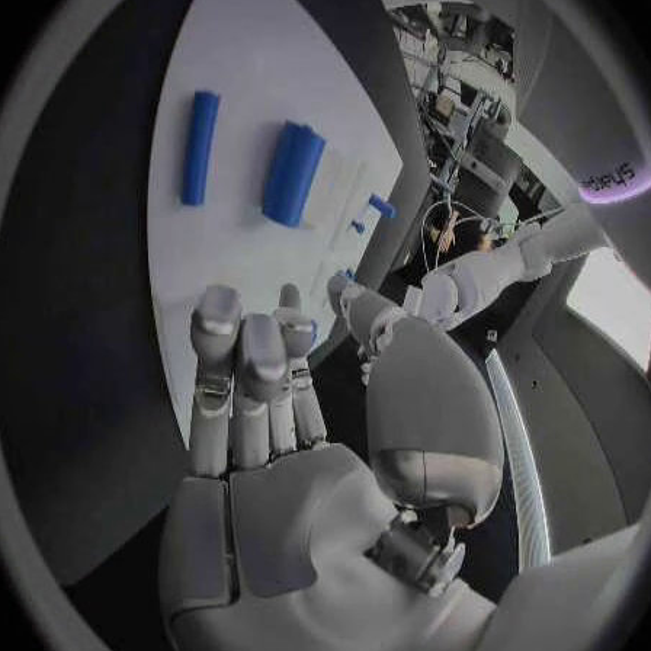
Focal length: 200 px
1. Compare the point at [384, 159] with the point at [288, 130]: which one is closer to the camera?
point at [288, 130]
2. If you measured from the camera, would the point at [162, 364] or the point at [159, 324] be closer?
point at [159, 324]
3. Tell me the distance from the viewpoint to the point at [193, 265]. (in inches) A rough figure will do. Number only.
5
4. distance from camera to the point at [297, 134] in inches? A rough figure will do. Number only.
4
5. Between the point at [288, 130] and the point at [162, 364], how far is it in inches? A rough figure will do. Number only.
7
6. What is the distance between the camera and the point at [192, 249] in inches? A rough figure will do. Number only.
4
